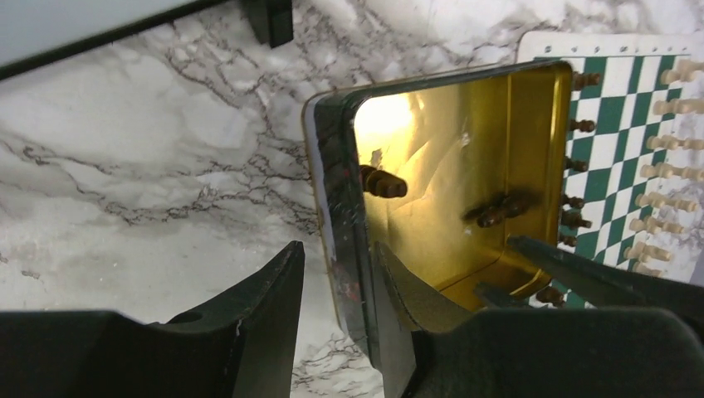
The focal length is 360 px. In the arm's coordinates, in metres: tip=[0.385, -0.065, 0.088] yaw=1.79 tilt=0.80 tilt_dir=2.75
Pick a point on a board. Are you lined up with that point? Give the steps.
Board: at (632, 58)
Where the gripper would land if lowered straight down: (277, 208)
Gap right in the image ≈ 0.370 m
Gap up in the image ≈ 0.109 m
Image right, in the arm's axes = (cos(yaw), sin(yaw)) = (cos(1.79), sin(1.79)) = (-0.217, 0.976)
Image up, in the arm's axes = (-sin(yaw), cos(yaw)) = (-0.976, -0.217)
Move = gap right × image right + gap up × image up = 0.370 × (-0.217, 0.976) + 0.109 × (-0.976, -0.217) = (-0.187, 0.337) m
Goal = tip + move = (0.385, -0.065) + (-0.187, 0.337) = (0.198, 0.272) m
Length of the move = √((-0.187)² + 0.337²) = 0.385 m
Lined up (within 0.02 m)? 0.385 ≥ 0.02, so no
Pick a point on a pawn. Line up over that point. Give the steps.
Pawn: at (585, 126)
Where the gripper would land if lowered straight down: (277, 208)
Gap right in the image ≈ 0.269 m
Gap up in the image ≈ 0.045 m
Image right, in the arm's axes = (cos(yaw), sin(yaw)) = (cos(1.79), sin(1.79)) = (-0.217, 0.976)
Image up, in the arm's axes = (-sin(yaw), cos(yaw)) = (-0.976, -0.217)
Move = gap right × image right + gap up × image up = 0.269 × (-0.217, 0.976) + 0.045 × (-0.976, -0.217) = (-0.102, 0.253) m
Goal = tip + move = (0.385, -0.065) + (-0.102, 0.253) = (0.283, 0.188) m
Length of the move = √((-0.102)² + 0.253²) = 0.273 m
Lined up already (within 0.02 m)? 0.273 ≥ 0.02, so no
